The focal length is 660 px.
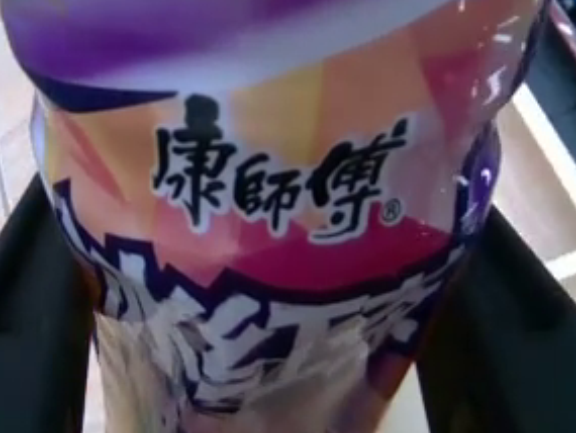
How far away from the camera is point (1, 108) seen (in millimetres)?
403

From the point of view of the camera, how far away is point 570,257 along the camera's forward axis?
76.1 cm

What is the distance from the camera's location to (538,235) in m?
0.79

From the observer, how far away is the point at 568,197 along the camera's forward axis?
0.75 m
